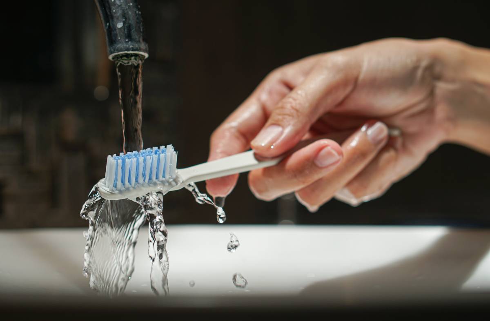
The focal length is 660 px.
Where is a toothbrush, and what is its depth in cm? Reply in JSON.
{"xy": [170, 178], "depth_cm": 34.3}
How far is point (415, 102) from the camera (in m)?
0.442
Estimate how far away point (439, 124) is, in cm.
46.1
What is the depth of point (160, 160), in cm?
33.5
